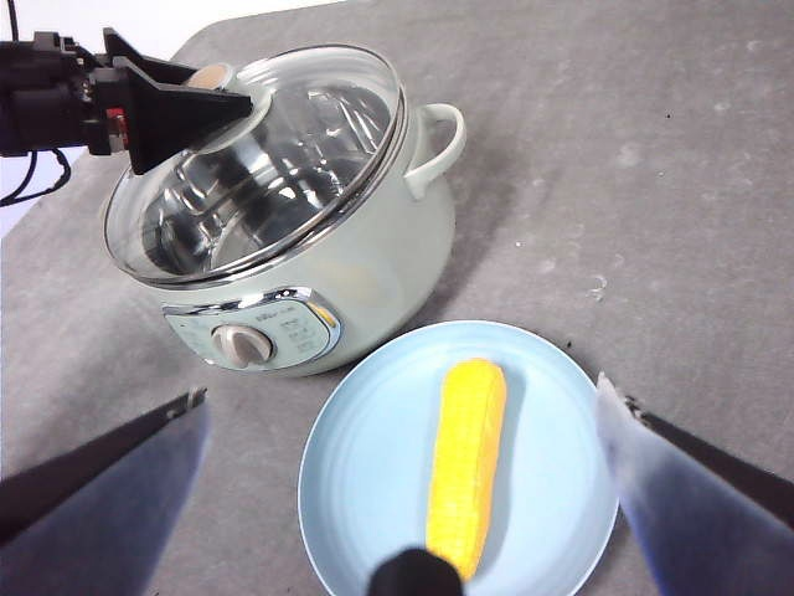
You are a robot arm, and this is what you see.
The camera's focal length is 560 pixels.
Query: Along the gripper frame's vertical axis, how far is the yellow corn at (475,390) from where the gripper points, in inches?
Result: 4.2 in down
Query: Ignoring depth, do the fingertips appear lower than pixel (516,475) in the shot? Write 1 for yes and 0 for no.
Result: 0
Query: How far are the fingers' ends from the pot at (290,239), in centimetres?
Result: Approximately 22.2 cm
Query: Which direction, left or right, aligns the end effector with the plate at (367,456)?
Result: Left
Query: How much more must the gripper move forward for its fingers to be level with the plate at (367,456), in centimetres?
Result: Approximately 20.1 cm
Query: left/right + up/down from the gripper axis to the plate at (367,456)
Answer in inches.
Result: 1.0 in to the left, then 6.6 in down
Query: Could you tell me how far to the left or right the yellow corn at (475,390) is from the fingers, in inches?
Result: 1.7 in to the right
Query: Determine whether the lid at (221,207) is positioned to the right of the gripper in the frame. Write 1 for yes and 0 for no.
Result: 0
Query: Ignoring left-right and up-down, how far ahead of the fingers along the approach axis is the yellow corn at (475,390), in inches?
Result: Approximately 7.3 in
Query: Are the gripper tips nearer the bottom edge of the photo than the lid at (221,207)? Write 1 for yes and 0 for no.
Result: 1
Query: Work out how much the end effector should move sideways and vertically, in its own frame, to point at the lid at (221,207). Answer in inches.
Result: 6.4 in to the left, then 1.3 in down
